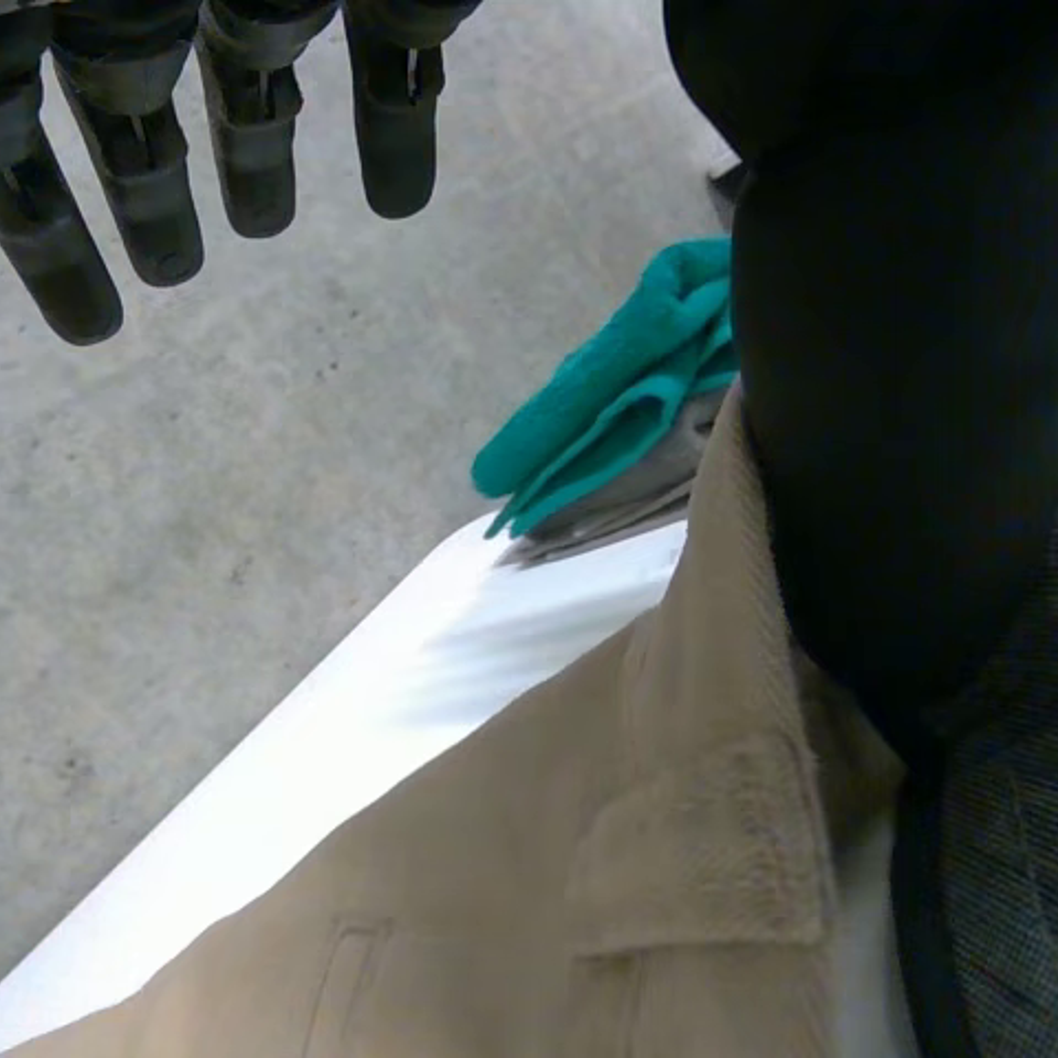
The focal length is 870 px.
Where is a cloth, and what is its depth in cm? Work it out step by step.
Location: (616, 395)
Endpoints: (572, 353), (663, 435)
Apparent size = sqrt((663 - 572)^2 + (435 - 353)^2) = 122 px
Actual size ≈ 6.9 cm
Distance = focal length * actual size / apparent size = 870 * 6.9 / 122 = 49.2 cm
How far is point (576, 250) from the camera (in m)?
1.208
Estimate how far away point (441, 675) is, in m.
0.535
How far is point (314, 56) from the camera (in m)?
0.981
